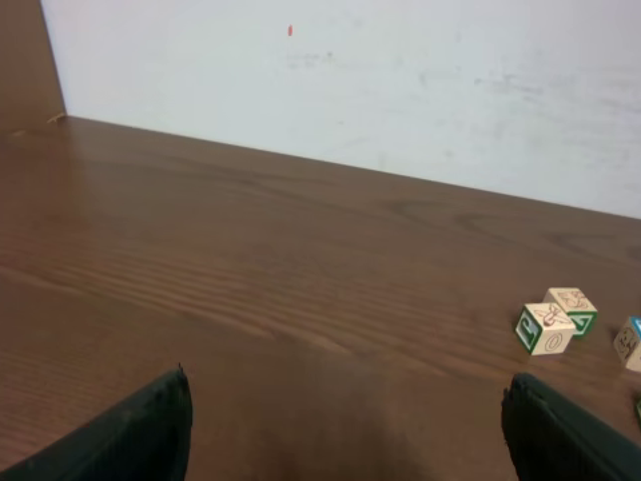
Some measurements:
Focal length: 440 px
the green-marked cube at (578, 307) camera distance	35.2 cm.
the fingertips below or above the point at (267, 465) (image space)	Above.
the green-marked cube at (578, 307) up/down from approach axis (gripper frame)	Down: 13.2 cm.
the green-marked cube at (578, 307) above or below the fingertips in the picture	Above.
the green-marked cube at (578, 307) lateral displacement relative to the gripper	Right: 18.8 cm.
